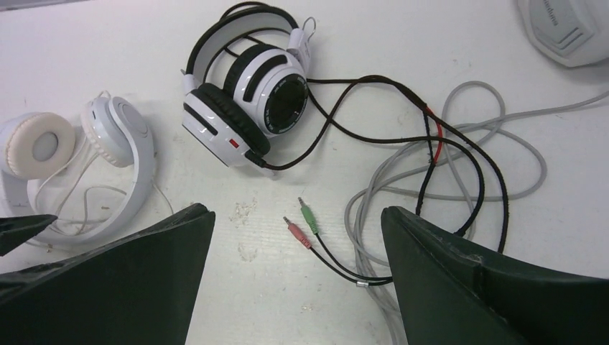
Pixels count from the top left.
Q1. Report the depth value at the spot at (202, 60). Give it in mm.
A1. 401 millimetres

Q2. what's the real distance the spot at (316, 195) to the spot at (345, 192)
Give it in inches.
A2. 1.3 inches

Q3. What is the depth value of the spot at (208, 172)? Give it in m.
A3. 0.385 metres

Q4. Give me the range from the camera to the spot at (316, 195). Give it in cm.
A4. 34.8 centimetres

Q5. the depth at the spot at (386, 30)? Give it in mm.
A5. 388 millimetres

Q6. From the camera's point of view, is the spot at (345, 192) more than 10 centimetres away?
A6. Yes

